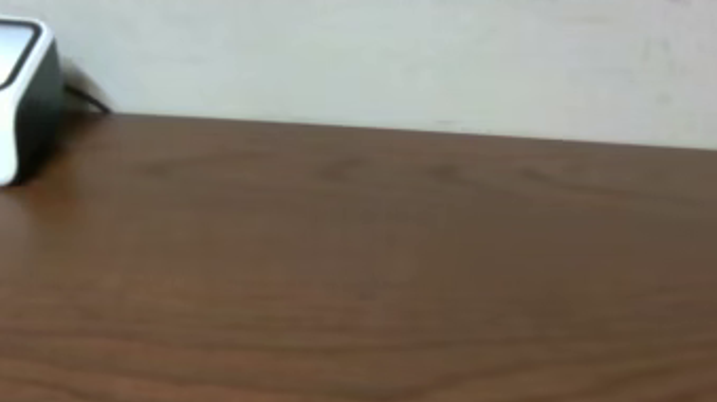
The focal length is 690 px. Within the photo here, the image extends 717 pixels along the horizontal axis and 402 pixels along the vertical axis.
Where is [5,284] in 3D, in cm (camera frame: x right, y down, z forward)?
(-19.8, 4.7, 37.9)

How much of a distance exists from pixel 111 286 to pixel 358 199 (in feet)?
0.599

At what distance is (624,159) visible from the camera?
1.926 ft

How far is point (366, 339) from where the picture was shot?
1.185 ft

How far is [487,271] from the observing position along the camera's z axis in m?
0.425

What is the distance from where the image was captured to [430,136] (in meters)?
0.595

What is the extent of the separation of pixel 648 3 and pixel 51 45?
1.504 ft

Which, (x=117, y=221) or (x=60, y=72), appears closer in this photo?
(x=117, y=221)

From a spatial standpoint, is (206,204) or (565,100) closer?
(206,204)

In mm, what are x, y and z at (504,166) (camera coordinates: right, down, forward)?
(117, -27, 557)

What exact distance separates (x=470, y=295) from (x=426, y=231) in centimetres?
7.2

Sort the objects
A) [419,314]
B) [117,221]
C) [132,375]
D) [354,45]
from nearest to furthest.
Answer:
1. [132,375]
2. [419,314]
3. [117,221]
4. [354,45]

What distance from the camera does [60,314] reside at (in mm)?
361

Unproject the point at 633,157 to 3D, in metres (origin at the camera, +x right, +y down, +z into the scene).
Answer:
(0.236, -0.037, 0.593)

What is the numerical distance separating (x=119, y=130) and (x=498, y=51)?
1.036 feet

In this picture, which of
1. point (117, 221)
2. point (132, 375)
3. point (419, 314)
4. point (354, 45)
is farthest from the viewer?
point (354, 45)

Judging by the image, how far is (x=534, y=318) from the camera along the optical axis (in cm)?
38.7

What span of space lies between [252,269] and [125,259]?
0.076 meters

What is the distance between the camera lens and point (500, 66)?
0.577m

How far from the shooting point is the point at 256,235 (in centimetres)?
44.1

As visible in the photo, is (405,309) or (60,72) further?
(60,72)

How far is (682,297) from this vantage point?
418 mm

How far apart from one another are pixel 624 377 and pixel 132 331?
10.11 inches
